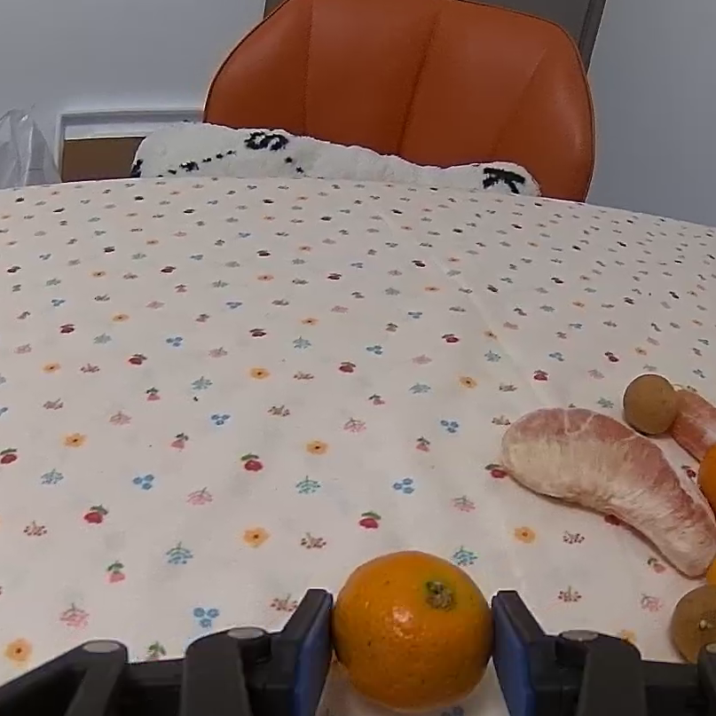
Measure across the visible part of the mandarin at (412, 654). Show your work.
Real size ≈ 3.6 cm
Opposite edges: (412, 551), (412, 712)
Size in the image = 712 − 551 = 161 px
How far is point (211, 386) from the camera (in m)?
0.25
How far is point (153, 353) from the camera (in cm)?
26.3
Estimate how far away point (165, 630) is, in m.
0.17
